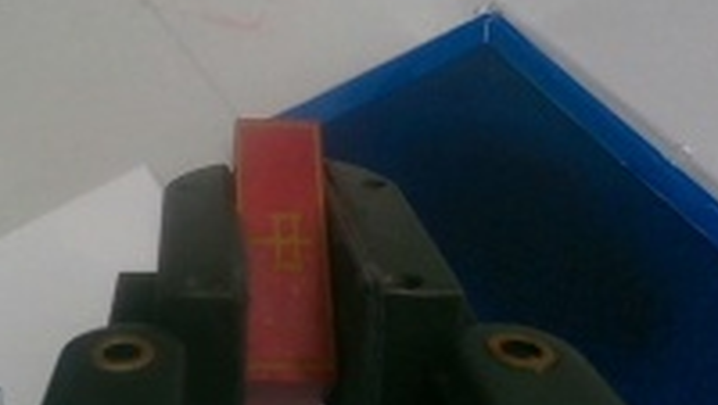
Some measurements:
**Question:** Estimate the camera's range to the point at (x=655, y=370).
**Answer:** The depth is 18.5 centimetres.

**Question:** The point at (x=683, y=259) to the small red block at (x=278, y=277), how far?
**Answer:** roughly 13.8 centimetres

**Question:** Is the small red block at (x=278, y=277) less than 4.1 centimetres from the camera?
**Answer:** No

